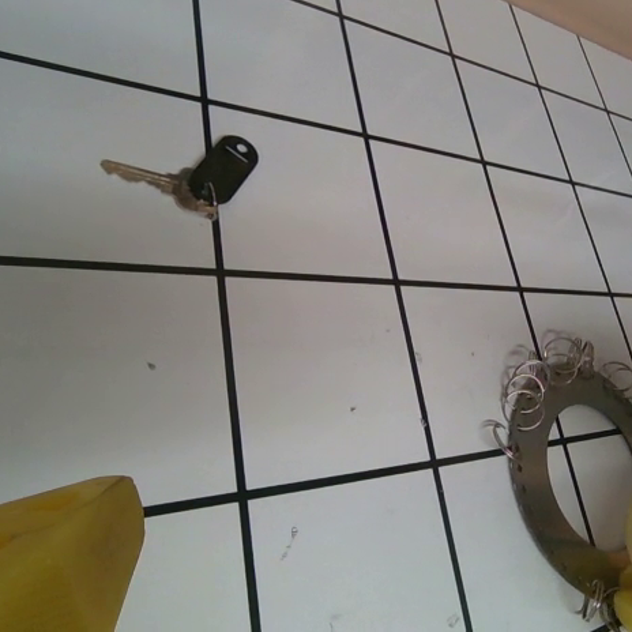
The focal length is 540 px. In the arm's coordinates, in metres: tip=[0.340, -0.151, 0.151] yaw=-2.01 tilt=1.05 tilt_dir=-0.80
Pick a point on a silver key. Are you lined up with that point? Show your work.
Silver key: pixel (170, 183)
Spot straight below the gripper: (183, 547)
Error right in the picture ~ -0.034 m
Error up in the picture ~ 0.157 m
Picture right, in the arm's axes = (cos(yaw), sin(yaw)) = (cos(-2.01), sin(-2.01)) = (-0.425, -0.905)
Picture up, in the arm's axes = (-sin(yaw), cos(yaw)) = (0.905, -0.425)
Move = error right * picture right + error up * picture up = -0.034 * (-0.425, -0.905) + 0.157 * (0.905, -0.425) = (0.157, -0.036) m
Target = tip + move = (0.340, -0.151) + (0.157, -0.036) = (0.497, -0.187) m
Distance to move = sqrt(0.157**2 + (-0.036)**2) = 0.161 m
Lined up (within 0.02 m)? 0.161 >= 0.02, so no
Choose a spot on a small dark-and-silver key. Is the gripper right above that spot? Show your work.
Small dark-and-silver key: pixel (202, 188)
Spot straight below the gripper: (183, 547)
Error right in the picture ~ -0.020 m (measured parallel to the ground, though from here the point appears right of the landing spot)
Error up in the picture ~ 0.158 m
Picture right, in the arm's axes = (cos(yaw), sin(yaw)) = (cos(-2.01), sin(-2.01)) = (-0.425, -0.905)
Picture up, in the arm's axes = (-sin(yaw), cos(yaw)) = (0.905, -0.425)
Move = error right * picture right + error up * picture up = -0.020 * (-0.425, -0.905) + 0.158 * (0.905, -0.425) = (0.151, -0.049) m
Target = tip + move = (0.340, -0.151) + (0.151, -0.049) = (0.491, -0.200) m
Distance to move = sqrt(0.151**2 + (-0.049)**2) = 0.159 m
Lined up (within 0.02 m)? 0.159 >= 0.02, so no
